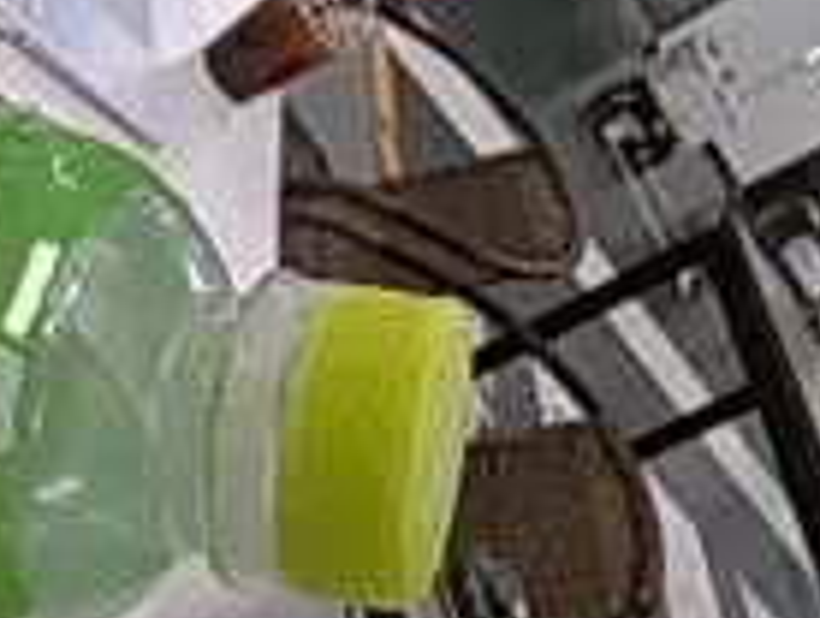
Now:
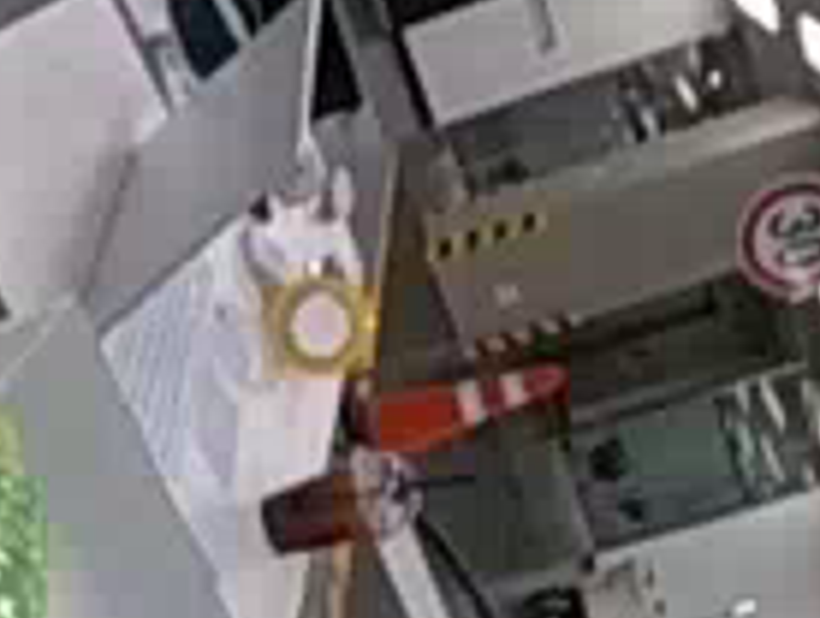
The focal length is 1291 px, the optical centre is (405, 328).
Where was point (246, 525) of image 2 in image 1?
[190, 83]
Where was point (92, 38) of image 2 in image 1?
out of view
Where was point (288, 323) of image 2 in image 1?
out of view
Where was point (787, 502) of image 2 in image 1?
out of view
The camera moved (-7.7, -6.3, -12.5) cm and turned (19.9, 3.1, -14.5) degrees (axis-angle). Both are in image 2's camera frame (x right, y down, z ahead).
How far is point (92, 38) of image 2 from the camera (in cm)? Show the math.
Match in image 1: out of view, so can't triangulate
Depth by eye ≈ 120.5 cm
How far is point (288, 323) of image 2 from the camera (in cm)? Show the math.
Match in image 1: out of view, so can't triangulate
Depth by eye ≈ 146.2 cm
